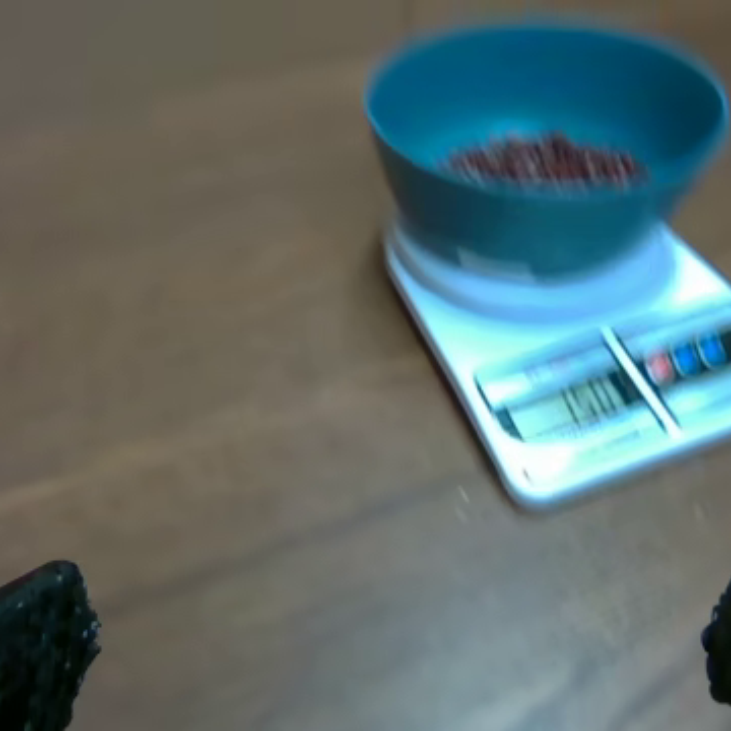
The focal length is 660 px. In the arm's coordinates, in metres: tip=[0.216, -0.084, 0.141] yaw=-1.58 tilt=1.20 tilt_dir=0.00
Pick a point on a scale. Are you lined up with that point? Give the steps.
Scale: pixel (636, 386)
Going straight down, the gripper lands: below the image
Gap right in the image: about 0.100 m
Gap up in the image: about 0.158 m
Image right, in the arm's axes = (cos(yaw), sin(yaw)) = (cos(-1.58), sin(-1.58)) = (-0.009, -1.000)
Image up, in the arm's axes = (-sin(yaw), cos(yaw)) = (1.000, -0.009)
Move = gap right * image right + gap up * image up = 0.100 * (-0.009, -1.000) + 0.158 * (1.000, -0.009) = (0.157, -0.101) m
Target = tip + move = (0.216, -0.084) + (0.157, -0.101) = (0.373, -0.185) m
Distance to move = sqrt(0.157^2 + (-0.101)^2) = 0.187 m
Lined up (within 0.02 m)? 0.187 >= 0.02, so no
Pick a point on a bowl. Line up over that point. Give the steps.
Bowl: pixel (545, 204)
Going straight down, the gripper lands: below the image
Gap right in the image: about 0.050 m
Gap up in the image: about 0.183 m
Image right, in the arm's axes = (cos(yaw), sin(yaw)) = (cos(-1.58), sin(-1.58)) = (-0.009, -1.000)
Image up, in the arm's axes = (-sin(yaw), cos(yaw)) = (1.000, -0.009)
Move = gap right * image right + gap up * image up = 0.050 * (-0.009, -1.000) + 0.183 * (1.000, -0.009) = (0.183, -0.052) m
Target = tip + move = (0.216, -0.084) + (0.183, -0.052) = (0.399, -0.136) m
Distance to move = sqrt(0.183^2 + (-0.052)^2) = 0.190 m
Lined up before moving (within 0.02 m)? 0.190 >= 0.02, so no
